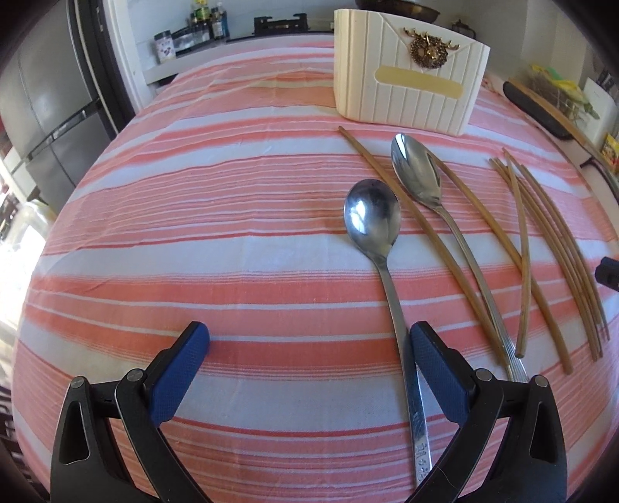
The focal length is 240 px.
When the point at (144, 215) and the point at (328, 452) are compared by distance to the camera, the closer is the point at (328, 452).
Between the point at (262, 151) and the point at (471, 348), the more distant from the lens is the point at (262, 151).
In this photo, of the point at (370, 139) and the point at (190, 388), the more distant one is the point at (370, 139).
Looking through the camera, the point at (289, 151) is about 7.4 in away.
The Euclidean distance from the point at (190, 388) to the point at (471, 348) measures 5.8 in.
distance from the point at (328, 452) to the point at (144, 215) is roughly 7.9 in
